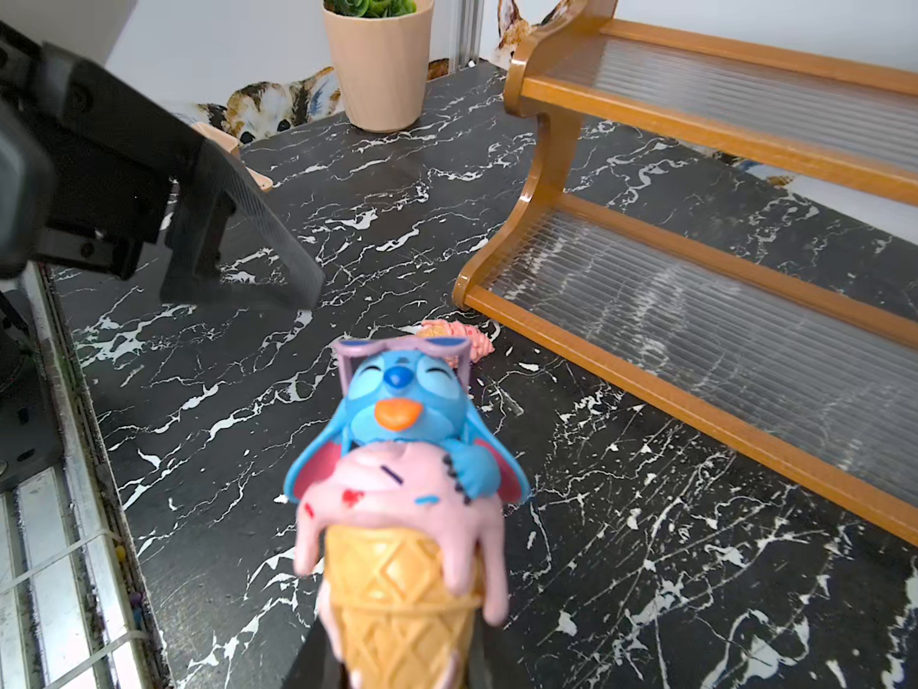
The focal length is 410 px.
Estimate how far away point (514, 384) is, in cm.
31.6
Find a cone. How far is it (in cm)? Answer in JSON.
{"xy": [407, 626], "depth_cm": 6.5}
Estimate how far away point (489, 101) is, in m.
0.60
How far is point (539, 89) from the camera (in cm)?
24.5
